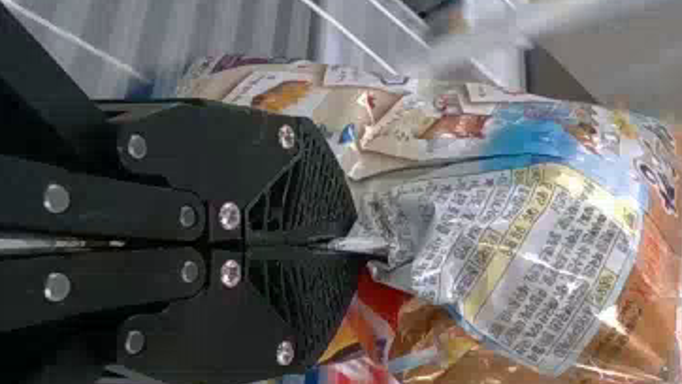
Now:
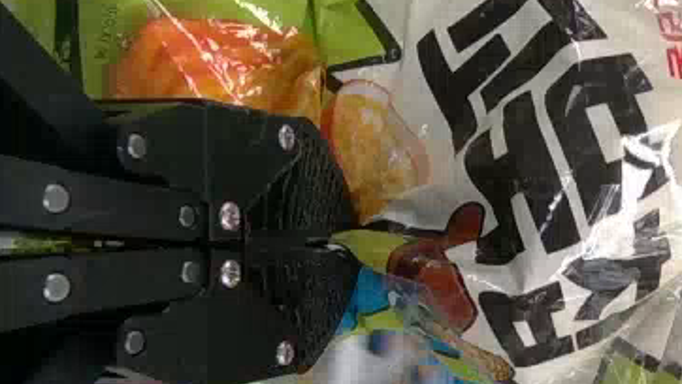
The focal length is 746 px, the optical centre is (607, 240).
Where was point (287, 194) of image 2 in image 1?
on the gripper
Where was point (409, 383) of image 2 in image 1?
out of view
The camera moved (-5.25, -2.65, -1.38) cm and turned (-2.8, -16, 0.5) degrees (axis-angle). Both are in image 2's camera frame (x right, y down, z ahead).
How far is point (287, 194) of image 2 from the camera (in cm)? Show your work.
Match in image 1: it moves with the camera, so can't triangulate
Depth ≈ 14.4 cm
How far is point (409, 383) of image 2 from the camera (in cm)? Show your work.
Match in image 1: out of view, so can't triangulate
Depth ≈ 47.7 cm
